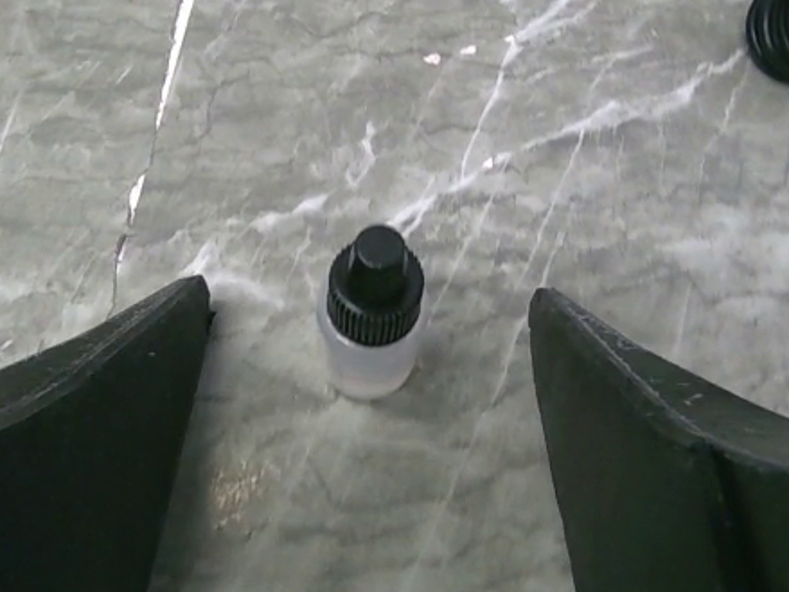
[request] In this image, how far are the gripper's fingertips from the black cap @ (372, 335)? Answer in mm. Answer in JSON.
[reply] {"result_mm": 34}
